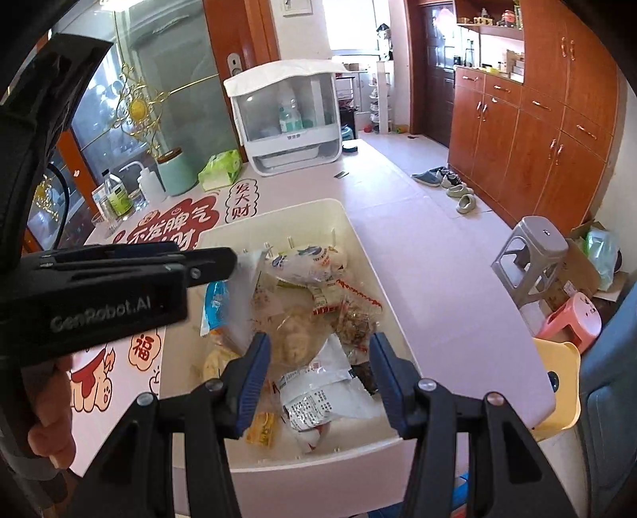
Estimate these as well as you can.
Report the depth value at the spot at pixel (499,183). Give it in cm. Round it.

135 centimeters or so.

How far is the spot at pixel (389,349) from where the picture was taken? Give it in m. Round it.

Roughly 0.10 meters.

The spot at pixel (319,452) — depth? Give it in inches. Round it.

8 inches from the camera.

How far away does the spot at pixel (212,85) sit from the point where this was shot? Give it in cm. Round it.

Depth: 52 centimeters.

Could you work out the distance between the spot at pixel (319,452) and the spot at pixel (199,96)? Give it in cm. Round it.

Estimated: 89 centimeters.

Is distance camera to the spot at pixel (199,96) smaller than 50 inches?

Yep.

